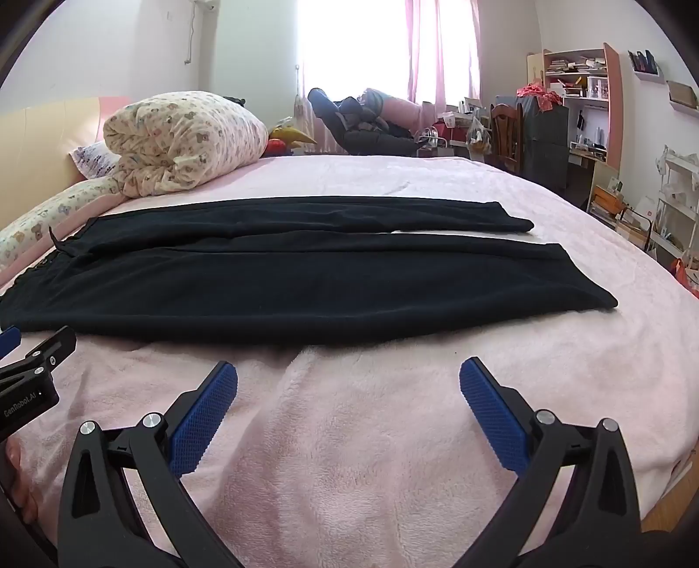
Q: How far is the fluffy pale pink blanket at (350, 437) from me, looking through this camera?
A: about 108mm
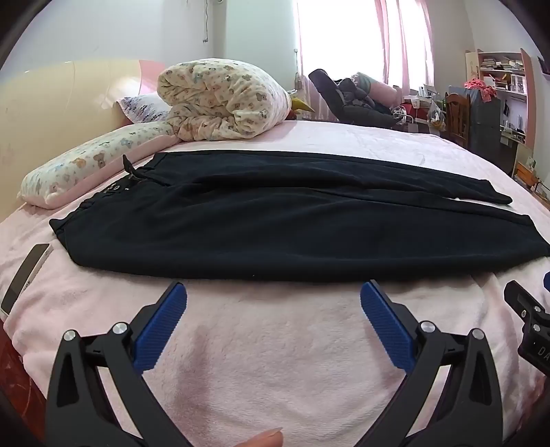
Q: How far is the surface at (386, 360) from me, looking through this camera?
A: about 89mm
